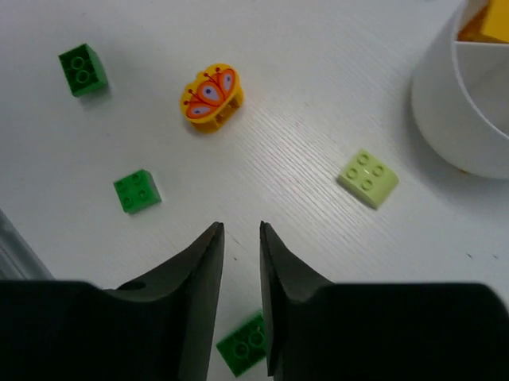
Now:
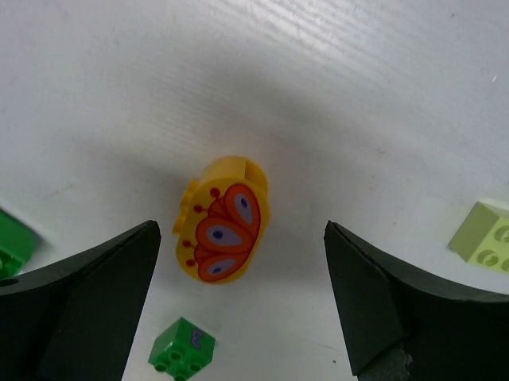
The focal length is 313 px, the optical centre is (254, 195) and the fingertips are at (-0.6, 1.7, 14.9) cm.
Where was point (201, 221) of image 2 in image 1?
[204, 82]
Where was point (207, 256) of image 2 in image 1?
[197, 102]
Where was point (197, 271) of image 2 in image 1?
[187, 109]
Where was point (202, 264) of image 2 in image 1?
[191, 106]
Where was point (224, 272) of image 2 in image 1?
[200, 114]
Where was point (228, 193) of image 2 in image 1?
[223, 72]
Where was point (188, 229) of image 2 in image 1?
[195, 84]
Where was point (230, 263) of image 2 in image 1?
[205, 110]
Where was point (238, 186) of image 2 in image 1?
[229, 70]
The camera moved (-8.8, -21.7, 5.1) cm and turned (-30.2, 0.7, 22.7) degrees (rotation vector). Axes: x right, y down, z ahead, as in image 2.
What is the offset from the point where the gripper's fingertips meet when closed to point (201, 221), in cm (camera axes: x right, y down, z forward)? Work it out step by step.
Same point in image 1: (204, 82)
Lens distortion: small
With the camera's turn undone = (204, 82) rotated by (30.2, -0.7, -22.7) degrees = (80, -123)
Shift in y = -123 − 221 = -344 px
Pixels from centre = -123 − 195 = -318 px
Depth = (focal length × move down − pixels from centre × move ahead) ÷ shift = (313 × (-21.7) − (-318) × 5.1) ÷ (-344) = (-6792.1 − (-1621.8)) ÷ (-344) = -5170.3 ÷ (-344) = 15.0 cm
Right of the camera = (x − centre x) × depth ÷ focal length = (201 − 254) × 15.0 ÷ 313 = -2.5 cm
Down from the camera = (y − centre y) × depth ÷ focal length = (221 − 195) × 15.0 ÷ 313 = 1.2 cm
Offset = (right, down, depth) − fingertips = (-2.5, 1.2, 15.0) − (-0.6, 1.7, 14.9) = (-1.9, -0.5, 0.1) cm
Between the fingers? yes
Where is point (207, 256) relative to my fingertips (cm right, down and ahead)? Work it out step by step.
Same point in image 1: (197, 102)
Lens distortion: small
With the camera's turn undone = (197, 102) rotated by (30.2, -0.7, -22.7) degrees = (89, -83)
Shift in y = -83 − 256 = -339 px
Pixels from centre = -83 − 195 = -278 px
Depth = (focal length × move down − pixels from centre × move ahead) ÷ shift = (313 × (-21.7) − (-278) × 5.1) ÷ (-339) = (-6792.1 − (-1417.8)) ÷ (-339) = -5374.3 ÷ (-339) = 15.9 cm
Right of the camera = (x − centre x) × depth ÷ focal length = (207 − 254) × 15.9 ÷ 313 = -2.4 cm
Down from the camera = (y − centre y) × depth ÷ focal length = (256 − 195) × 15.9 ÷ 313 = 3.1 cm
Offset = (right, down, depth) − fingertips = (-2.4, 3.1, 15.9) − (-0.6, 1.7, 14.9) = (-1.8, 1.4, 1.0) cm
Between the fingers? maybe
